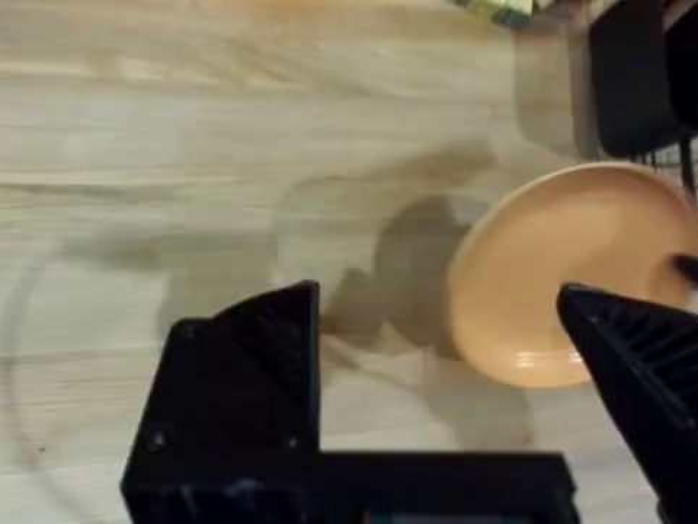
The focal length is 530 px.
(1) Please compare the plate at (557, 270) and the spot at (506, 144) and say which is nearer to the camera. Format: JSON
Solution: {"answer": "plate at (557, 270)"}
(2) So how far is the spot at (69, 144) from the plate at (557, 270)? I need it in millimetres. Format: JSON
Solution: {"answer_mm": 395}
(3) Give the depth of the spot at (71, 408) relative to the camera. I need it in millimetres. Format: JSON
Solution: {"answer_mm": 416}
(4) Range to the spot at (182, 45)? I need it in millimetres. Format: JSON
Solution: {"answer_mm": 463}
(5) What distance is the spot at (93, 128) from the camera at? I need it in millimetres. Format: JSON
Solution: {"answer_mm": 435}
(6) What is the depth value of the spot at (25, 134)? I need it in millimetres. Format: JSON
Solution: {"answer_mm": 418}
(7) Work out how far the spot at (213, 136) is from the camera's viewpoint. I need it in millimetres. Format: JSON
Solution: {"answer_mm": 468}
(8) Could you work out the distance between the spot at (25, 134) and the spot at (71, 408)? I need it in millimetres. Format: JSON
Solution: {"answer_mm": 225}
